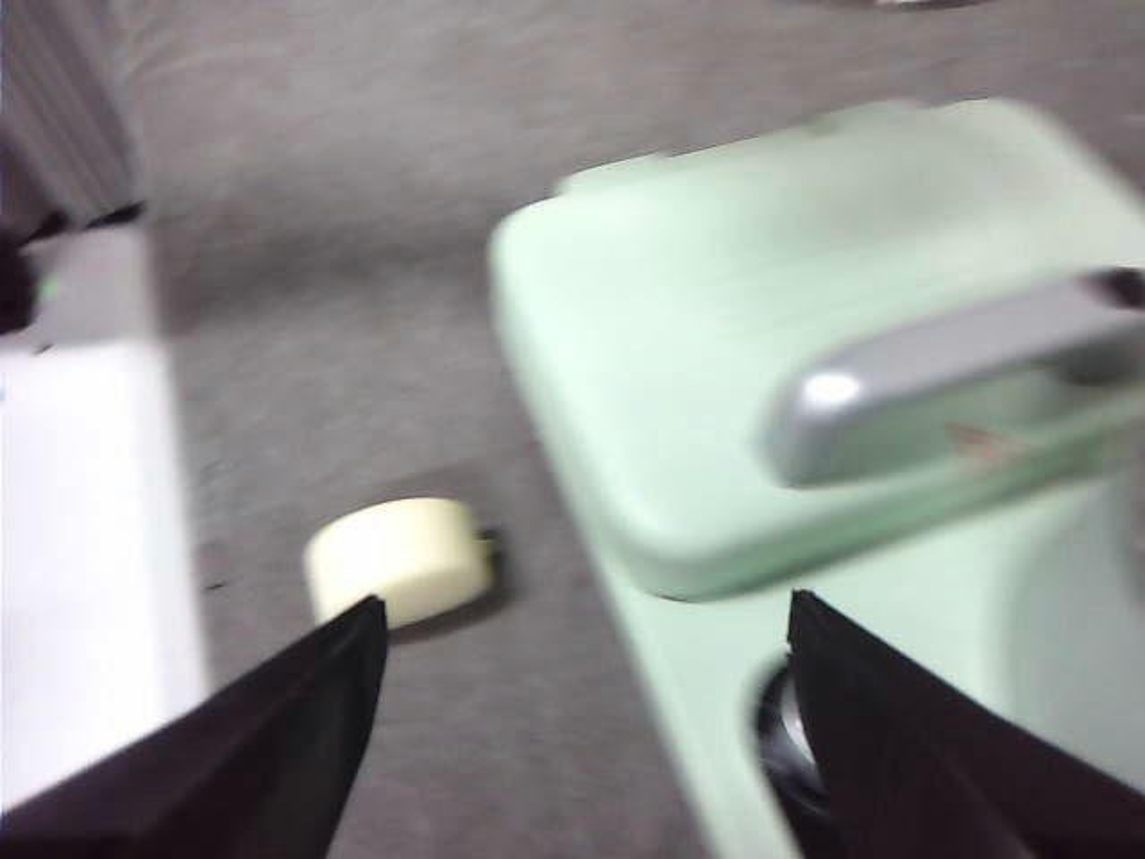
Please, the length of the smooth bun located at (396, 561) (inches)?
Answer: 2.6 inches
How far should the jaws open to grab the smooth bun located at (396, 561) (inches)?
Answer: 1.8 inches
